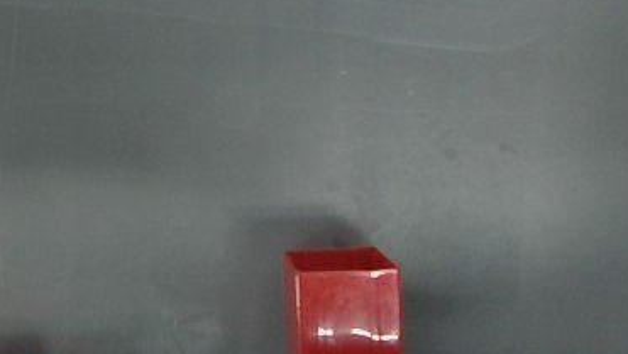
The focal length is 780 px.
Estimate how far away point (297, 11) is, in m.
0.258
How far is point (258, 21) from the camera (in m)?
0.257
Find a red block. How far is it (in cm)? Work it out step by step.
Pixel: (344, 293)
Edge pixels: (290, 351), (402, 346)
Apparent size = √((402 − 290)² + (351 − 346)²) = 112 px
Actual size ≈ 3.3 cm
Distance = focal length × actual size / apparent size = 780 × 3.3 / 112 = 23.0 cm
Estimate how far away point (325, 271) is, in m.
0.229
